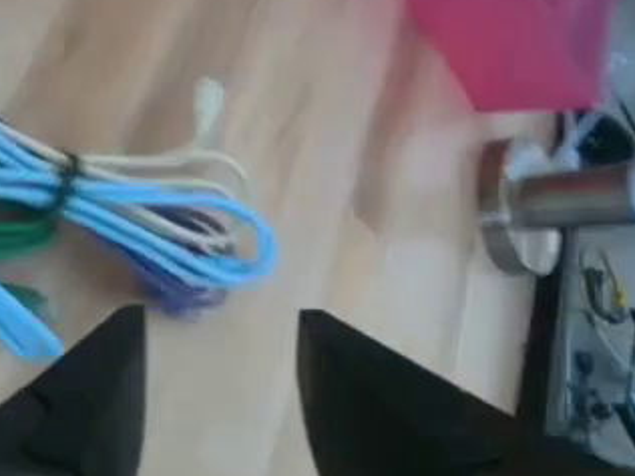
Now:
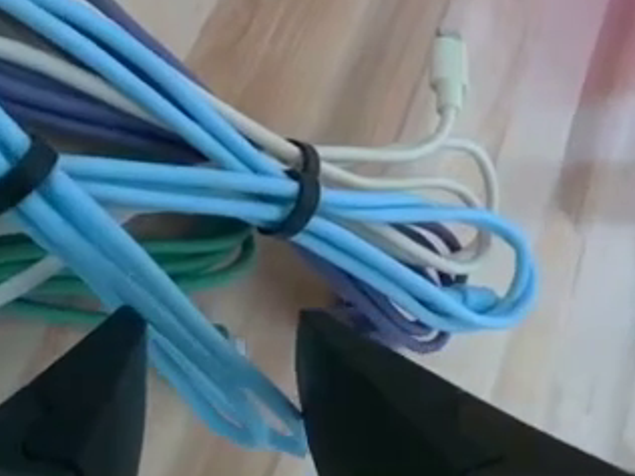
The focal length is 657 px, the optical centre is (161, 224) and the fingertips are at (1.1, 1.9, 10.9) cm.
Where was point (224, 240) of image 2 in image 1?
[30, 222]
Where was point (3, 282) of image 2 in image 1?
out of view
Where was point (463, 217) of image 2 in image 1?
[206, 203]
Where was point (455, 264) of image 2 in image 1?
[203, 237]
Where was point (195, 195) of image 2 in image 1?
out of view
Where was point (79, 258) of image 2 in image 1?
out of view
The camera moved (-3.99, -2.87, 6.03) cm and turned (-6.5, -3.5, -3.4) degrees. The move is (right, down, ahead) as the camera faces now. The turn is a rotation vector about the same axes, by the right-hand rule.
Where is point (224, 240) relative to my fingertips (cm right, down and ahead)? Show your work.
In image 1: (30, 222)
Lens distortion: small
Without the rotation = (30, 222) rotated by (6.5, 3.5, 3.4) degrees = (73, 141)
Parallax in x = 73 − 224 = -151 px
Pixels from centre = 73 − 161 = -88 px
Depth = (focal length × move right − pixels from centre × move ahead) ÷ parallax = (657 × (-3.99) − (-88) × 6.03) ÷ (-151) = (-2621.43 − (-530.64)) ÷ (-151) = -2090.79 ÷ (-151) = 13.8 cm
Right of the camera = (x − centre x) × depth ÷ focal length = (224 − 161) × 13.8 ÷ 657 = 1.3 cm
Down from the camera = (y − centre y) × depth ÷ focal length = (240 − 224) × 13.8 ÷ 657 = 0.3 cm
Offset = (right, down, depth) − fingertips = (1.3, 0.3, 13.8) − (1.1, 1.9, 10.9) = (0.2, -1.6, 2.9) cm
If I closed now, would that point be between the fingertips? no
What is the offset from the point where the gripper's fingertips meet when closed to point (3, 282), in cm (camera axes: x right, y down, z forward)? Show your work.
In image 1: out of view, so can't triangulate
Estimated depth ≈ 10.8 cm
Right of the camera = (x − centre x) × depth ÷ focal length = (3 − 161) × 10.8 ÷ 657 = -2.6 cm
Down from the camera = (y − centre y) × depth ÷ focal length = (282 − 224) × 10.8 ÷ 657 = 1.0 cm
Offset = (right, down, depth) − fingertips = (-2.6, 1.0, 10.8) − (1.1, 1.9, 10.9) = (-3.7, -0.9, -0.1) cm
If I closed now, would that point be between the fingertips? maybe
